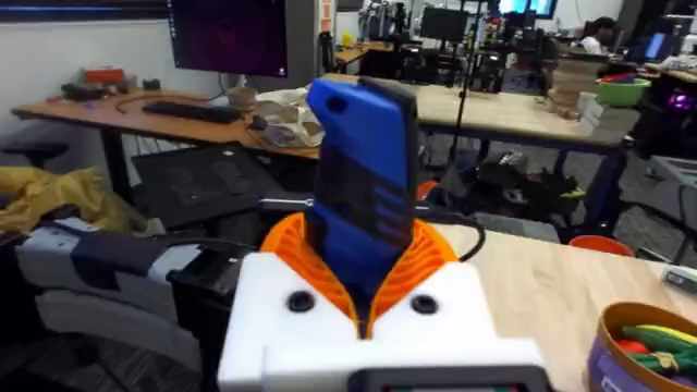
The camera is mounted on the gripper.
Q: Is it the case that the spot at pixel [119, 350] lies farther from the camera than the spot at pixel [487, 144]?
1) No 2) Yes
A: 1)
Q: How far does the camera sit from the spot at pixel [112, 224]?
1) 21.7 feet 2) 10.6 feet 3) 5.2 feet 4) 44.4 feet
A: 3)
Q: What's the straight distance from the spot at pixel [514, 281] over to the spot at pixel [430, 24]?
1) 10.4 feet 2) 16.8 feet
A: 2)
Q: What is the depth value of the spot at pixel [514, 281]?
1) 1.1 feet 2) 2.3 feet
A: 2)
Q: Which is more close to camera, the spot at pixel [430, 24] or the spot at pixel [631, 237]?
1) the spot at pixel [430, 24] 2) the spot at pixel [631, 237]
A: 2)
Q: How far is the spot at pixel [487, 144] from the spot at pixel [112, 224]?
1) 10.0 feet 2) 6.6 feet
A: 1)
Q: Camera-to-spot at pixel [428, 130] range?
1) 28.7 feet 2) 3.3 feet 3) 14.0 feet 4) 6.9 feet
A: 4)
